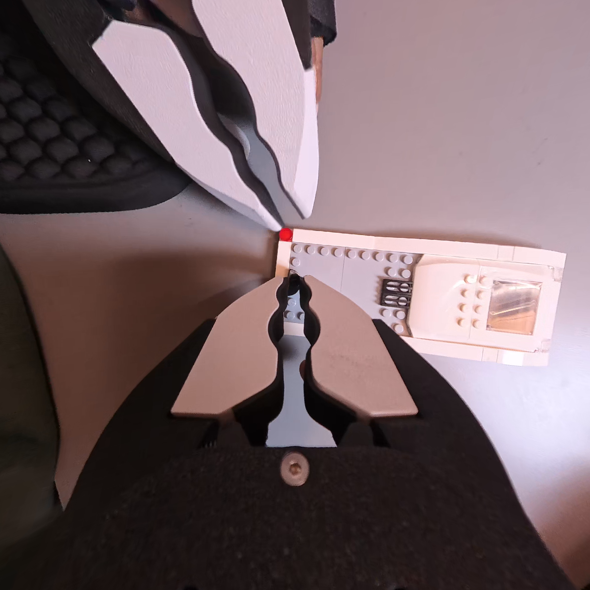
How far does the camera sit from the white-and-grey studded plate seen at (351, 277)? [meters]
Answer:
about 0.148 m
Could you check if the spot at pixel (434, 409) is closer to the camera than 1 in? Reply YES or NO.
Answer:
NO
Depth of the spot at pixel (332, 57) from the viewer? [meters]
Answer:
about 0.148 m
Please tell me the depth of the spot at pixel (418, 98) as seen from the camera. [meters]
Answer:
about 0.146 m
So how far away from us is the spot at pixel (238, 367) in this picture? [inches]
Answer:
about 3.0 in
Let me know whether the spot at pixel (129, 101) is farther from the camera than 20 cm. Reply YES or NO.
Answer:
NO
